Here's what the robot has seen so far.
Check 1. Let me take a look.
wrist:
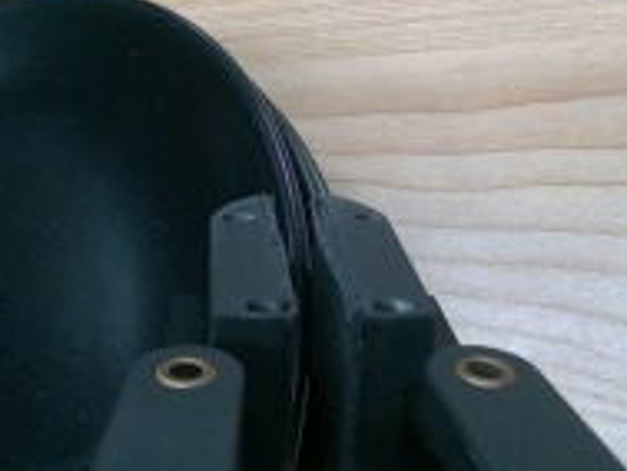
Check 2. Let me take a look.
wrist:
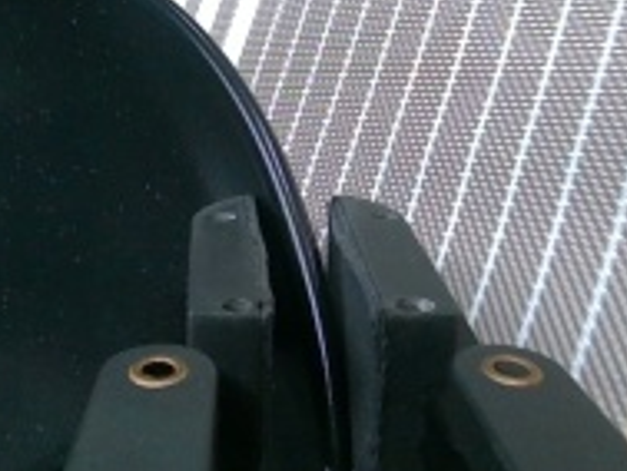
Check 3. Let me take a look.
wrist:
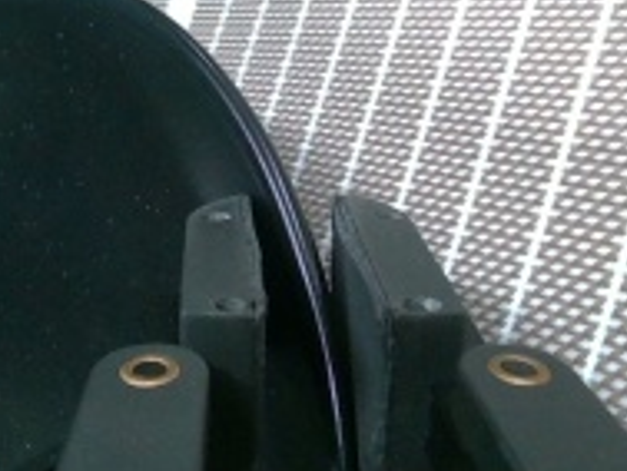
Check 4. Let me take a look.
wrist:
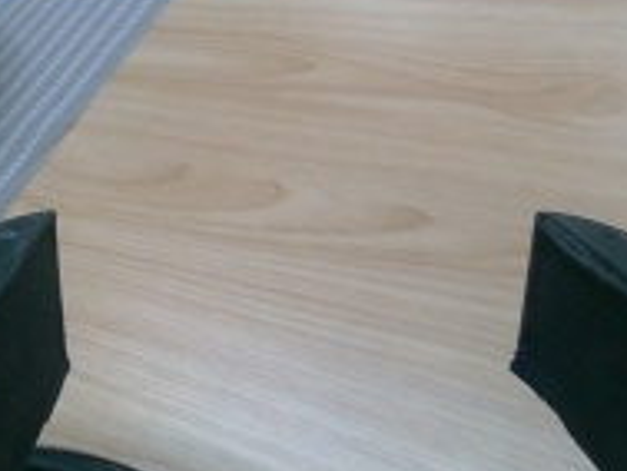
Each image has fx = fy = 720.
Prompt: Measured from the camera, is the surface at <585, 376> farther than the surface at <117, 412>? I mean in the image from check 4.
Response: No.

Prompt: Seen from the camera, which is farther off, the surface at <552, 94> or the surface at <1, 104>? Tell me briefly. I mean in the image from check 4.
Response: The surface at <1, 104>, by depth.

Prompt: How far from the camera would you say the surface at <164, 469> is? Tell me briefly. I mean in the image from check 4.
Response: Roughly 191 millimetres from the viewpoint.

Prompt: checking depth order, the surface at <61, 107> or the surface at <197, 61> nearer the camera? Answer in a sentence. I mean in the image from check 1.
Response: Pretty sure it's the surface at <197, 61>.

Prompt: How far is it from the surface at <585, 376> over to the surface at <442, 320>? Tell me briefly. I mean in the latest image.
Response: About 113 millimetres, straight-line.

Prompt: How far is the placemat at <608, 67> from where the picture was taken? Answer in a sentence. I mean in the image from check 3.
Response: The placemat at <608, 67> sits about 116 millimetres away.

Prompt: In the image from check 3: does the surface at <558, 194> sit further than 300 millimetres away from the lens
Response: No.

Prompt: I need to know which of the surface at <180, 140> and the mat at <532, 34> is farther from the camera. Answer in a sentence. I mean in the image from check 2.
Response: My answer is the mat at <532, 34>.

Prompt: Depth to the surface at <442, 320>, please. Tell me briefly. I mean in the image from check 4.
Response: 201 millimetres or so.

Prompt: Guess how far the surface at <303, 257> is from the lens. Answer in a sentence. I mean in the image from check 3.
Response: I'd say 98 millimetres.

